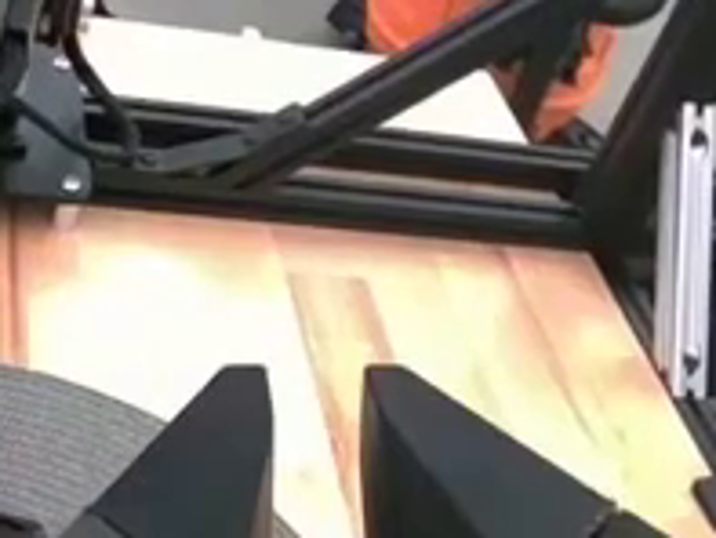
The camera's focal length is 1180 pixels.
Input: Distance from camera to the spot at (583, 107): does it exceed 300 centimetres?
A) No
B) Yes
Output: A
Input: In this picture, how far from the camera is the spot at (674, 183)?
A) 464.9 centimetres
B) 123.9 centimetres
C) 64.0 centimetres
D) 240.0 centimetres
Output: C
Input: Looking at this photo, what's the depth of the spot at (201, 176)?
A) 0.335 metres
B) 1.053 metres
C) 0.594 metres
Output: C
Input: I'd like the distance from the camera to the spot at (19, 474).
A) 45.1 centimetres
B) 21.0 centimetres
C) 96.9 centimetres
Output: A
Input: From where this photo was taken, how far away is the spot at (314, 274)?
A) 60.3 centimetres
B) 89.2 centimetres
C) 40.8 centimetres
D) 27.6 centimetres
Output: A
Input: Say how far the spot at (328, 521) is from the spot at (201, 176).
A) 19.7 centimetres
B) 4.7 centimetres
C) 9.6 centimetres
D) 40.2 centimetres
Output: A
